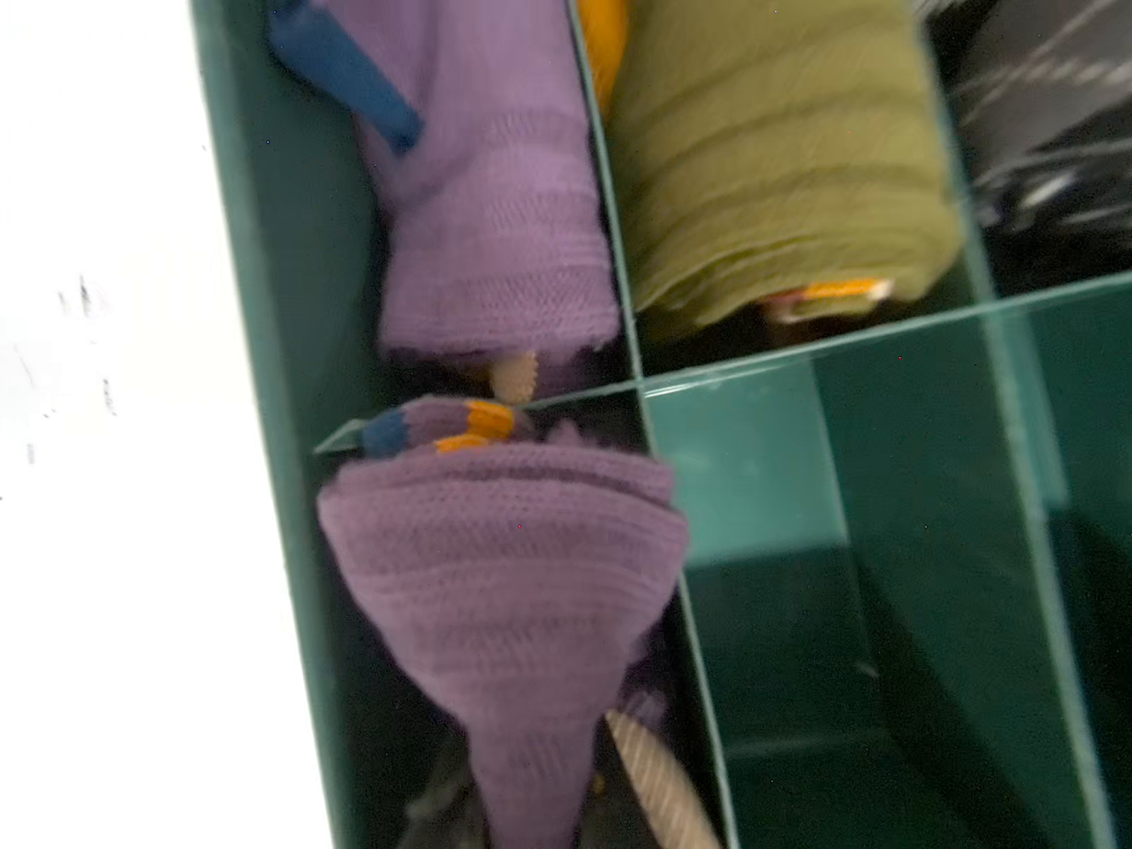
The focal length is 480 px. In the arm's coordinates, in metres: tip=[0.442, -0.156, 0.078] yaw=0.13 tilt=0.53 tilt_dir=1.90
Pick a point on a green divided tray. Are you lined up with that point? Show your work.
Green divided tray: pixel (1044, 461)
Where the gripper would land: (540, 598)
Offset right in the image ≈ 0.138 m
Offset up in the image ≈ 0.040 m
Image right, in the arm's axes = (cos(yaw), sin(yaw)) = (cos(0.13), sin(0.13)) = (0.992, 0.130)
Image up, in the arm's axes = (-sin(yaw), cos(yaw)) = (-0.130, 0.992)
Move = offset right * image right + offset up * image up = 0.138 * (0.992, 0.130) + 0.040 * (-0.130, 0.992) = (0.132, 0.058) m
New position = tip + move = (0.442, -0.156) + (0.132, 0.058) = (0.574, -0.098) m
Length of the move = sqrt(0.132^2 + 0.058^2) = 0.144 m
Lined up (within 0.02 m)? 0.144 >= 0.02, so no
